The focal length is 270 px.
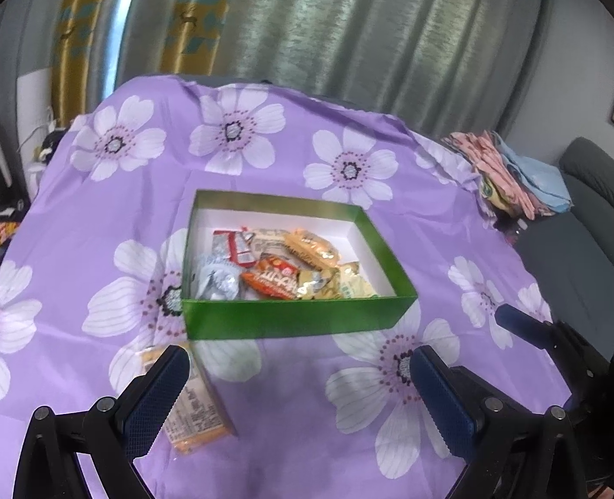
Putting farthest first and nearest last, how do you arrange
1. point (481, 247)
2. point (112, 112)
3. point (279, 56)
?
1. point (279, 56)
2. point (481, 247)
3. point (112, 112)

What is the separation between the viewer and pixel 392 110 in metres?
1.05

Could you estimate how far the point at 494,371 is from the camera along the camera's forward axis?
330 millimetres

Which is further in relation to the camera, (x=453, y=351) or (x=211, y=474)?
(x=453, y=351)

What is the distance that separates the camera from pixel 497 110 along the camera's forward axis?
40.43 inches

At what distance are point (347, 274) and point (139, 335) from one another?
0.888ft

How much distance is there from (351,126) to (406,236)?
0.992 ft

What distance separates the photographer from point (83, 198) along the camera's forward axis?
1.147ft

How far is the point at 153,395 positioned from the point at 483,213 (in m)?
0.94

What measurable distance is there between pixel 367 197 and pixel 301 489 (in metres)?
0.60

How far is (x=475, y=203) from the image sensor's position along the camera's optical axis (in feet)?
2.35

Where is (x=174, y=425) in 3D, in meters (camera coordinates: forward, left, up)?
(0.168, 0.111, -0.145)

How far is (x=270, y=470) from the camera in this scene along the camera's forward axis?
0.17m

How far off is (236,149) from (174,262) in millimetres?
349

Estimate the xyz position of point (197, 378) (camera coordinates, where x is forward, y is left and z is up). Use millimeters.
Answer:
(210, 101, -117)

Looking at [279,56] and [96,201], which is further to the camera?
[279,56]

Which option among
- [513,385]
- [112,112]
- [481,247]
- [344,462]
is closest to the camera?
[344,462]

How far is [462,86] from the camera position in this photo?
966 millimetres

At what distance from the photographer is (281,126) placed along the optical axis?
1.892 feet

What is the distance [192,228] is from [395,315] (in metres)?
0.28

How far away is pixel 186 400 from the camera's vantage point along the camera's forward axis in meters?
0.19

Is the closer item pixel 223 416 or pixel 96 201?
pixel 223 416

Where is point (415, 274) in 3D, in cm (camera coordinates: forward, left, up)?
(45.6, -19.8, -4.2)
